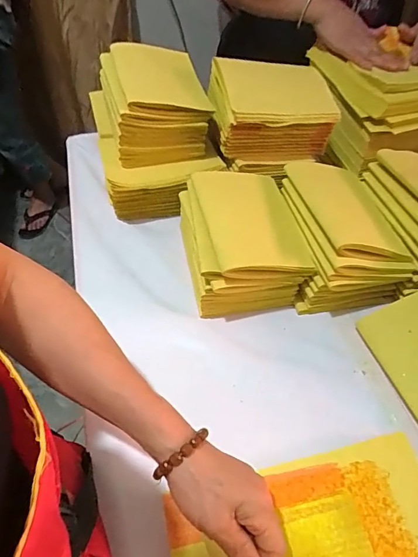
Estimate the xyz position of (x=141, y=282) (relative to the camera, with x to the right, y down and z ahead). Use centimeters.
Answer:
(-8.8, 0.5, 53.7)

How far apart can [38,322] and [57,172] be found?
5.866 feet

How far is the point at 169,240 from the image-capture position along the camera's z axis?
585mm

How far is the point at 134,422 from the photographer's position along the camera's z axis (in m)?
0.307

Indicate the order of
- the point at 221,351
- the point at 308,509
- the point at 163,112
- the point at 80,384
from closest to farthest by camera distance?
the point at 80,384 < the point at 308,509 < the point at 221,351 < the point at 163,112

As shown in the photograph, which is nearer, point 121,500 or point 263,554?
point 263,554

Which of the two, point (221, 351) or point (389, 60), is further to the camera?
point (389, 60)

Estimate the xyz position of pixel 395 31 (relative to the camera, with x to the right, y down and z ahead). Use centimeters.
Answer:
(33.5, -44.3, 73.4)

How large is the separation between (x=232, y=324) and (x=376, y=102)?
1.252 ft

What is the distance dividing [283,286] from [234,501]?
0.251 metres

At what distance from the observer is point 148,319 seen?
49.2 centimetres

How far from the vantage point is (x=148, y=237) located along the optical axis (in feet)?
1.939

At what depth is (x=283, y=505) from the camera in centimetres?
35.4

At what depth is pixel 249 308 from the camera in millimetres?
502

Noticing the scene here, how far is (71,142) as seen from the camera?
0.744 meters

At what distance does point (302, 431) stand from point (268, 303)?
0.504 feet

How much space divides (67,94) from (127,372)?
1828mm

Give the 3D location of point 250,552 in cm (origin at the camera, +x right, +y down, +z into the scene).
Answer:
(3.0, 19.4, 29.0)

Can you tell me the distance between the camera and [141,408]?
1.002 feet

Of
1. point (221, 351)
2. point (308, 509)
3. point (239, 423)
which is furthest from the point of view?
point (221, 351)

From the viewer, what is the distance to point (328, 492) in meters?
0.362

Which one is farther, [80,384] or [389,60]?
[389,60]

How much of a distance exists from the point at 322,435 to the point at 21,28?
173.8 cm
